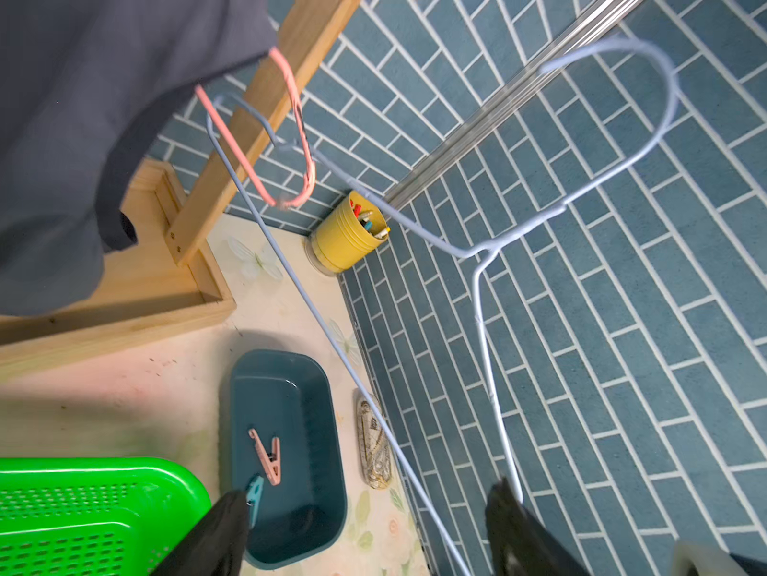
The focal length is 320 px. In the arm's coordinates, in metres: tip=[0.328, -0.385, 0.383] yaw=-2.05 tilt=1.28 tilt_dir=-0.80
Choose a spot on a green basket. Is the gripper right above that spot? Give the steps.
Green basket: pixel (16, 517)
Going straight down, the gripper lands at: (75, 557)
Offset right in the picture ≈ -0.056 m
Offset up in the picture ≈ 0.023 m
Picture right, in the arm's axes = (cos(yaw), sin(yaw)) = (cos(-2.05), sin(-2.05)) = (-0.461, -0.887)
Picture up, in the arm's axes = (-sin(yaw), cos(yaw)) = (0.887, -0.461)
Move = offset right * picture right + offset up * picture up = -0.056 * (-0.461, -0.887) + 0.023 * (0.887, -0.461) = (0.046, 0.039) m
New position = tip + move = (0.328, -0.385) + (0.046, 0.039) = (0.374, -0.346) m
Length of the move = sqrt(0.046^2 + 0.039^2) = 0.060 m
Lined up (within 0.02 m)? 0.060 >= 0.02, so no
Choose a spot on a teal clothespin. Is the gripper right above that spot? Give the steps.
Teal clothespin: pixel (255, 488)
Going straight down, the gripper lands at: (75, 557)
Offset right in the picture ≈ 0.163 m
Offset up in the picture ≈ 0.076 m
Picture right, in the arm's axes = (cos(yaw), sin(yaw)) = (cos(-2.05), sin(-2.05)) = (-0.461, -0.887)
Picture up, in the arm's axes = (-sin(yaw), cos(yaw)) = (0.887, -0.461)
Move = offset right * picture right + offset up * picture up = 0.163 * (-0.461, -0.887) + 0.076 * (0.887, -0.461) = (-0.008, -0.180) m
New position = tip + move = (0.328, -0.385) + (-0.008, -0.180) = (0.320, -0.565) m
Length of the move = sqrt((-0.008)^2 + (-0.180)^2) = 0.180 m
Lined up (within 0.02 m)? 0.180 >= 0.02, so no
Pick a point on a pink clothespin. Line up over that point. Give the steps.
Pink clothespin: pixel (268, 459)
Going straight down, the gripper lands at: (75, 557)
Offset right in the picture ≈ 0.170 m
Offset up in the picture ≈ 0.110 m
Picture right, in the arm's axes = (cos(yaw), sin(yaw)) = (cos(-2.05), sin(-2.05)) = (-0.461, -0.887)
Picture up, in the arm's axes = (-sin(yaw), cos(yaw)) = (0.887, -0.461)
Move = offset right * picture right + offset up * picture up = 0.170 * (-0.461, -0.887) + 0.110 * (0.887, -0.461) = (0.019, -0.202) m
New position = tip + move = (0.328, -0.385) + (0.019, -0.202) = (0.347, -0.587) m
Length of the move = sqrt(0.019^2 + (-0.202)^2) = 0.203 m
Already lined up (within 0.02 m)? 0.203 >= 0.02, so no
